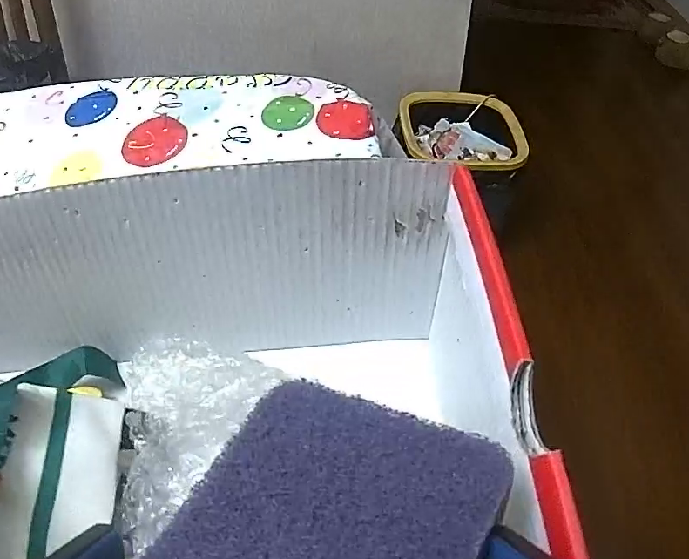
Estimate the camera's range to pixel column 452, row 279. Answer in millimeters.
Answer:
Approximately 250 millimeters.
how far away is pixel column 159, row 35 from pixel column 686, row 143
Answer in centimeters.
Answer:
Approximately 148.4 centimeters.
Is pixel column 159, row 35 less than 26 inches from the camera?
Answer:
Nope.
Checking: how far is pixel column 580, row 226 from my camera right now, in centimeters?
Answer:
Around 145.3 centimeters.
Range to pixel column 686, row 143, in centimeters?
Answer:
173.4 centimeters from the camera.
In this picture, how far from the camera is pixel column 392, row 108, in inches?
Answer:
The depth is 52.3 inches.
